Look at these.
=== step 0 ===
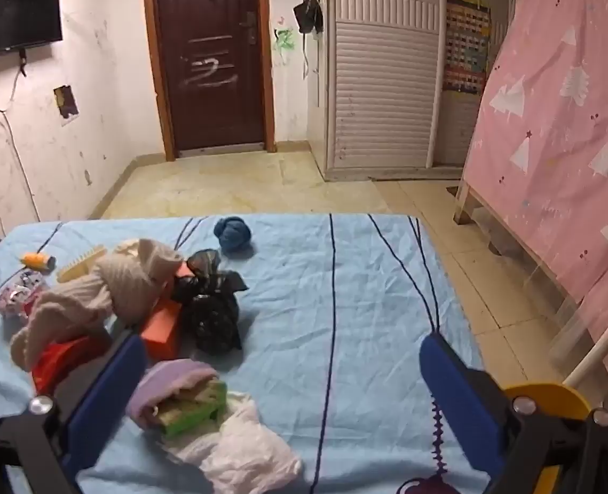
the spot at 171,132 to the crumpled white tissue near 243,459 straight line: 261.7 centimetres
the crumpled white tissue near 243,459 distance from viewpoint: 13.9 centimetres
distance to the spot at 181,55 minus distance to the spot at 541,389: 173.5 centimetres
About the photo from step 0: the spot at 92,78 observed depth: 158.2 centimetres
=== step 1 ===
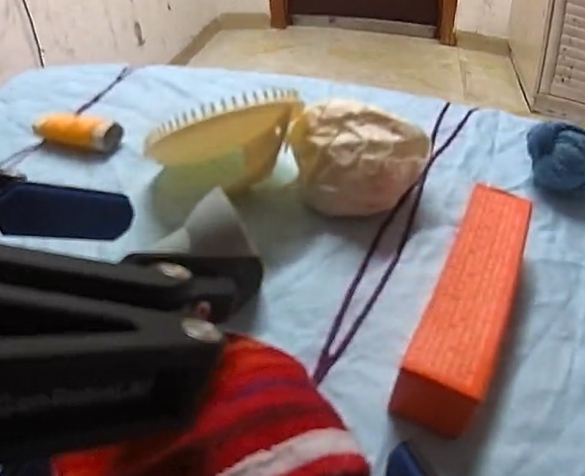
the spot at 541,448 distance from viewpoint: 12.9 centimetres
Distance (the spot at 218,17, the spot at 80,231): 256.3 centimetres
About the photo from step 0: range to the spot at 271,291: 28.2 centimetres
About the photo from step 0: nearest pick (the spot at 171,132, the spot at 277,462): The spot at 277,462
